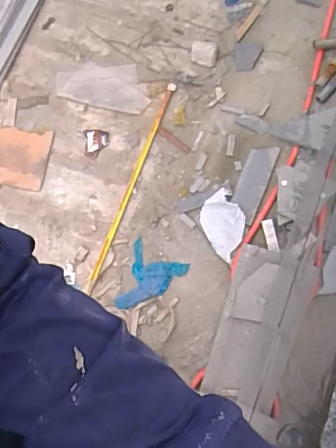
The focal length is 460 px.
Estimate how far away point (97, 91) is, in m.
1.69
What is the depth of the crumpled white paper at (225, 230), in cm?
154.7
